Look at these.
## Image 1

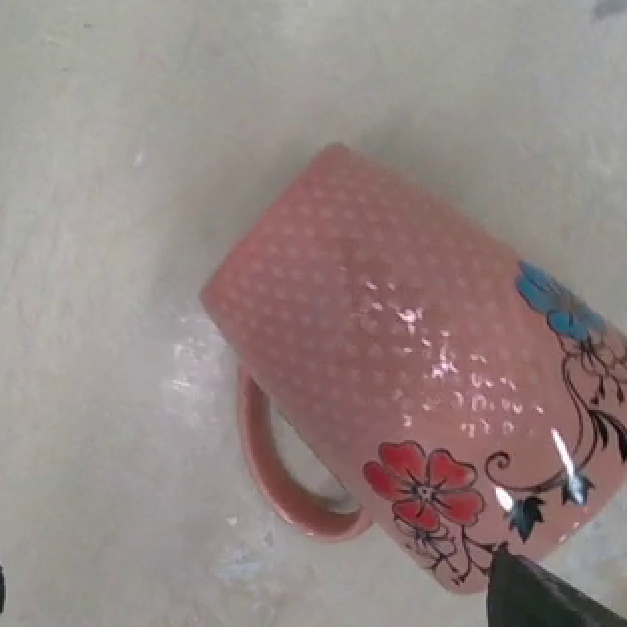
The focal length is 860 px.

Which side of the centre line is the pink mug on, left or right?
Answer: right
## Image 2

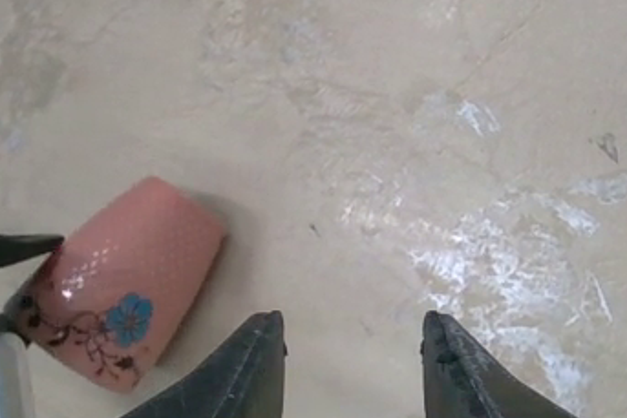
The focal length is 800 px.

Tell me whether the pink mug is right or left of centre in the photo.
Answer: left
